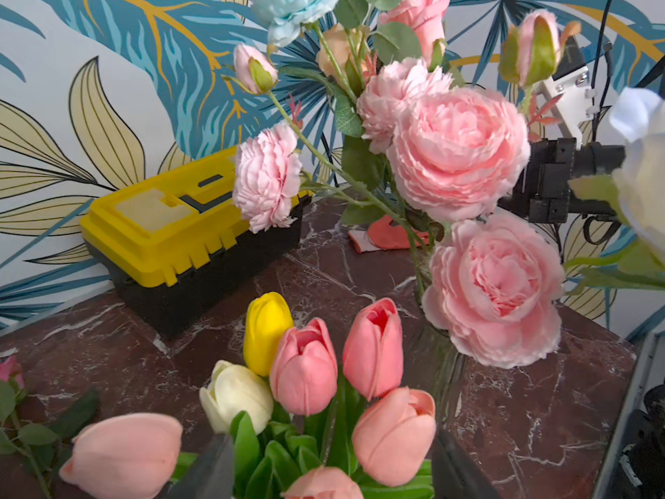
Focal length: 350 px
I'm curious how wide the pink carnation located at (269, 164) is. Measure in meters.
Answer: 0.045 meters
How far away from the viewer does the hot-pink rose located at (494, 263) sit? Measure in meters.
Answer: 0.187 meters
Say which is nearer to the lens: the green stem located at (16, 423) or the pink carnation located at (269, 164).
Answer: The pink carnation
